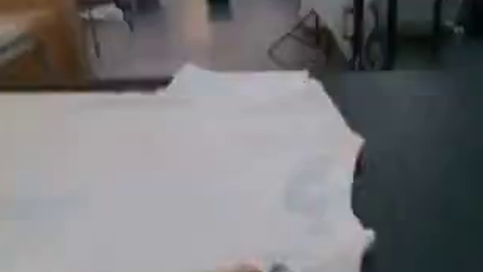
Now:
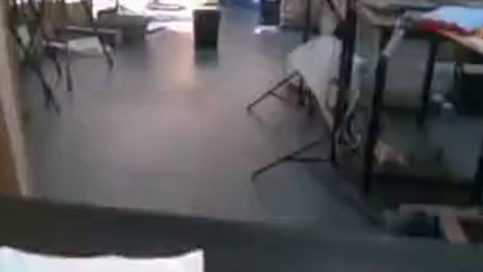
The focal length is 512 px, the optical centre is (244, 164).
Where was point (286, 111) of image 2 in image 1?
[305, 51]
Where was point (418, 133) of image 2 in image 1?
[432, 58]
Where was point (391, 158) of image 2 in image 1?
hidden
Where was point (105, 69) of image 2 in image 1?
[127, 33]
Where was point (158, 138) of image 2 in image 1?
hidden
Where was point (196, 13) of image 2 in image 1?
out of view
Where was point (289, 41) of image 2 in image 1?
out of view
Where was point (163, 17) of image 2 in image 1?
out of view
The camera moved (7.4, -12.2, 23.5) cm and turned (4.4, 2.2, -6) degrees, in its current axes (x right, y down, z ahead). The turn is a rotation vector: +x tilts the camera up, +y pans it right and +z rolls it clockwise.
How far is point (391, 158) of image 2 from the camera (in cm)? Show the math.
In image 1: hidden, so can't triangulate
Depth: about 275.0 cm
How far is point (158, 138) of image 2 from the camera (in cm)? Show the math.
In image 1: hidden, so can't triangulate
Depth: about 297.9 cm
